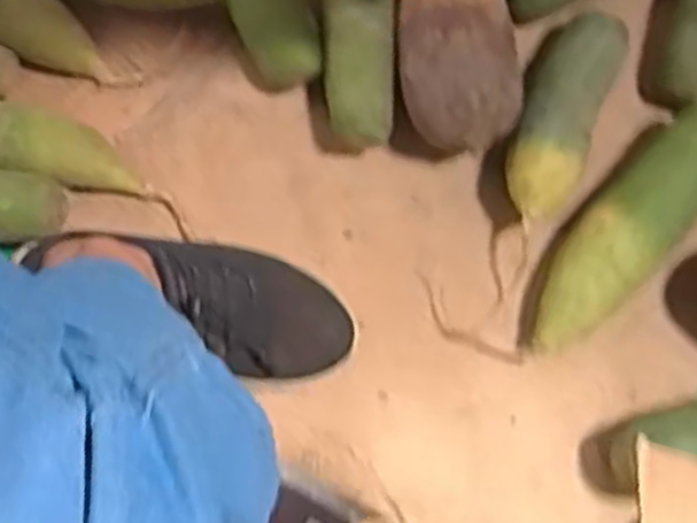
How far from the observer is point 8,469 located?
0.223 metres

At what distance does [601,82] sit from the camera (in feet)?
2.257

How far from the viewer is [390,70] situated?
2.164 feet

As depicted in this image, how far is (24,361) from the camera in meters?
0.247

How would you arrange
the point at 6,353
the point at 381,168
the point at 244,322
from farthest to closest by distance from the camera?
1. the point at 381,168
2. the point at 244,322
3. the point at 6,353

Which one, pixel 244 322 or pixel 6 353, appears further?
pixel 244 322

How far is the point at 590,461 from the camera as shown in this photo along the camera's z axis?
2.193 feet

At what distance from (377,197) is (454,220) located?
6.0 centimetres

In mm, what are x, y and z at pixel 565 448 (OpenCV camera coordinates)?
(144, 125, 673)

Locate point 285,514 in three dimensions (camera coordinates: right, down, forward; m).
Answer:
(-0.043, 0.160, 0.610)

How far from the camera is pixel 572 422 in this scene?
2.221 ft

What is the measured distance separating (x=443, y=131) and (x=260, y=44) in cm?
15.7

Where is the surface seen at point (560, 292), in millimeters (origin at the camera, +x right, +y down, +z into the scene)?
(140, 18, 653)

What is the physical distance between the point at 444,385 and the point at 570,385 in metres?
0.086

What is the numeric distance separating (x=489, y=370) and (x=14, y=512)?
0.500 meters

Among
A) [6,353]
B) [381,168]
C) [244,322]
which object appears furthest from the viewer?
[381,168]

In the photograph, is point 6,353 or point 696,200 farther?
point 696,200

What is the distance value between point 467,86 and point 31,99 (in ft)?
1.098

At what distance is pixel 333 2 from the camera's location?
2.211 feet

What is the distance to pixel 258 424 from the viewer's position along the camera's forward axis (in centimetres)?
47.3

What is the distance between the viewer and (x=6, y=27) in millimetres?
651

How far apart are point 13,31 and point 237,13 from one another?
170 mm

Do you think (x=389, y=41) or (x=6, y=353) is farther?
(x=389, y=41)
